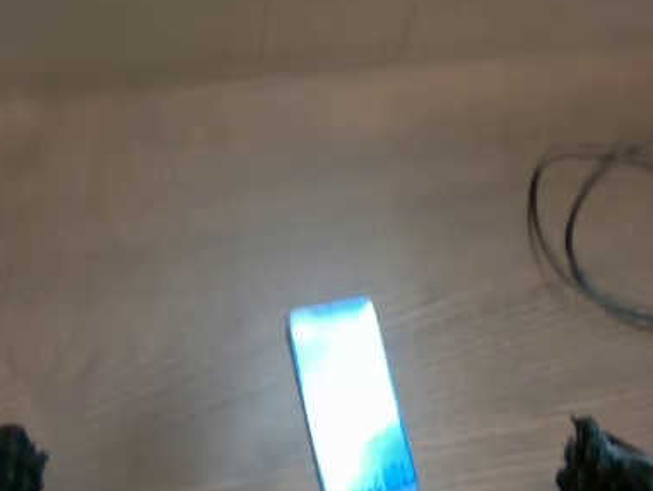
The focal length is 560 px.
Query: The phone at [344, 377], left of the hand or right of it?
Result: right
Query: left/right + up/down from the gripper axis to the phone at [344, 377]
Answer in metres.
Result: right by 0.032, then down by 0.219
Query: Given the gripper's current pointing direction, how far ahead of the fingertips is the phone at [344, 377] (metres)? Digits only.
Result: 0.300
